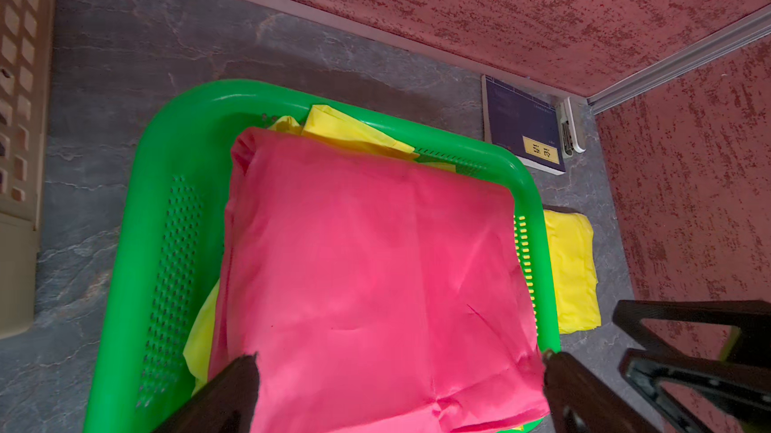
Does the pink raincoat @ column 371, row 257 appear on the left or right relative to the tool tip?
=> left
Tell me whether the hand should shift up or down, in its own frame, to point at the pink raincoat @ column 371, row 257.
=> down
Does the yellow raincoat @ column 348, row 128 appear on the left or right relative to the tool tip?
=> left
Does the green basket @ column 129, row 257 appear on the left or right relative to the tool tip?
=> left
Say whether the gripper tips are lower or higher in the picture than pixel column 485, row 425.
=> Higher.
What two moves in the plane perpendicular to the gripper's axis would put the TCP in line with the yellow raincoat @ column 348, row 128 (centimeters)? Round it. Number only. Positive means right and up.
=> [-5, 2]
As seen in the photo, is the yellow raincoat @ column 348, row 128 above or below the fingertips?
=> Above.
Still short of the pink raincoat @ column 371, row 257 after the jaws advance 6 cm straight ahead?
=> Yes.
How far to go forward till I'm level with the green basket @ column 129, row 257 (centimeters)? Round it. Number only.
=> 7
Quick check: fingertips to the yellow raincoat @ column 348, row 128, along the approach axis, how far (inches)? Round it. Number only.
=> 7
